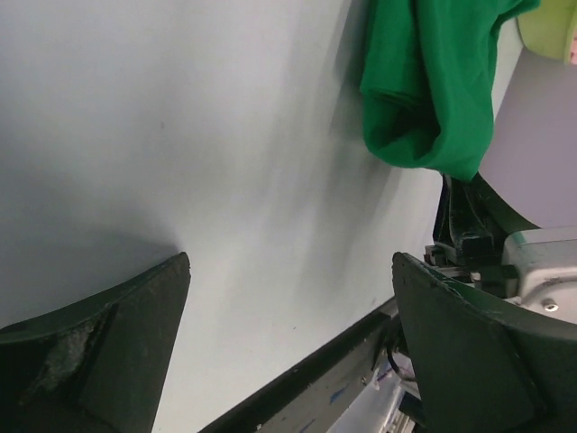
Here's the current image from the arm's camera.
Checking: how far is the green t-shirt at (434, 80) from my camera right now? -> 18.7 centimetres
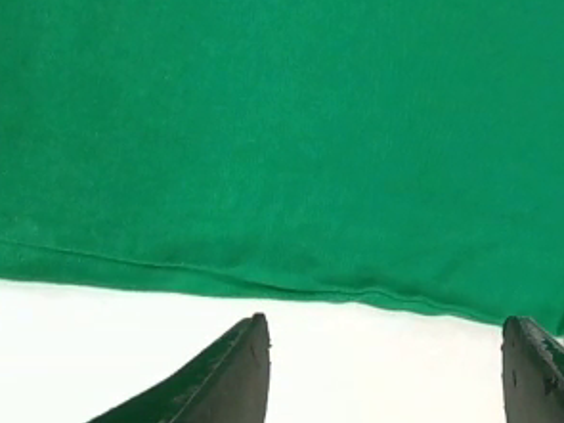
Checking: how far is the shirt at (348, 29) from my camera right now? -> 28.3 centimetres
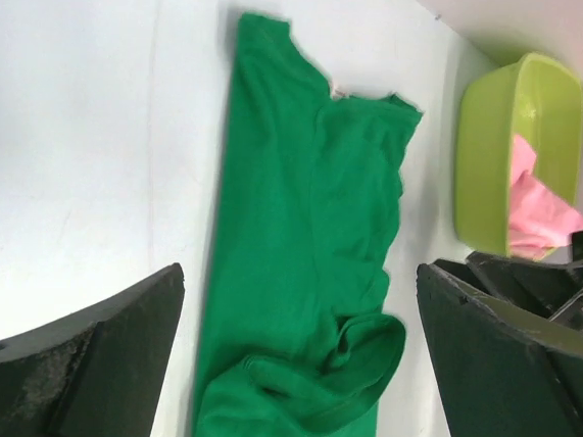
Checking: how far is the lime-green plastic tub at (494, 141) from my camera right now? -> 46.6 centimetres
